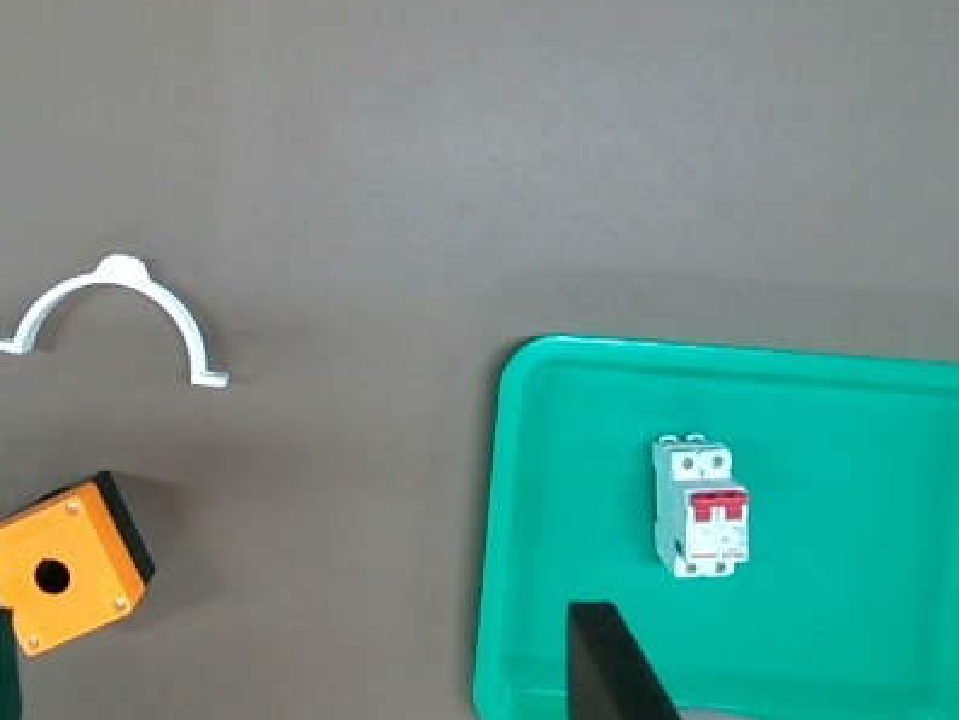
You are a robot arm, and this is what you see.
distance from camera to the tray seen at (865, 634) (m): 0.599
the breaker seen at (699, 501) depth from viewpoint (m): 0.532
